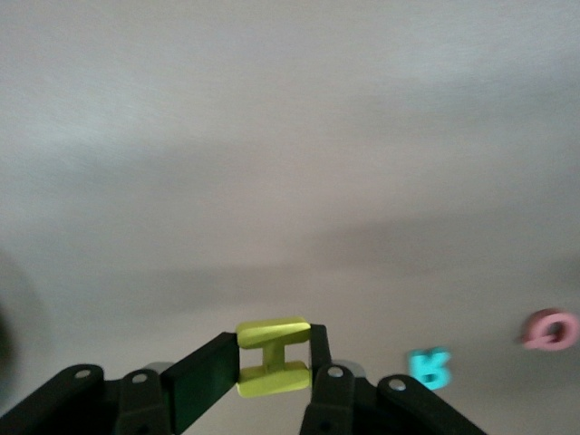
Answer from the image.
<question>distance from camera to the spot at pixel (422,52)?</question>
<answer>I'd estimate 0.213 m.</answer>
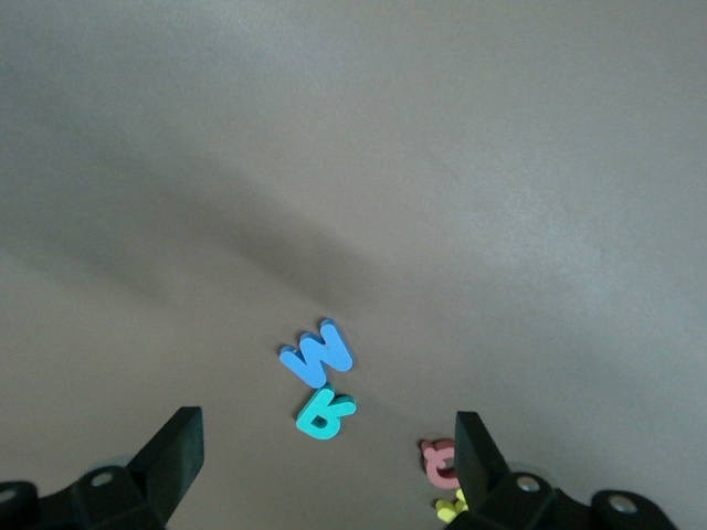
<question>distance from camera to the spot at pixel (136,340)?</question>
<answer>I'd estimate 0.254 m.</answer>
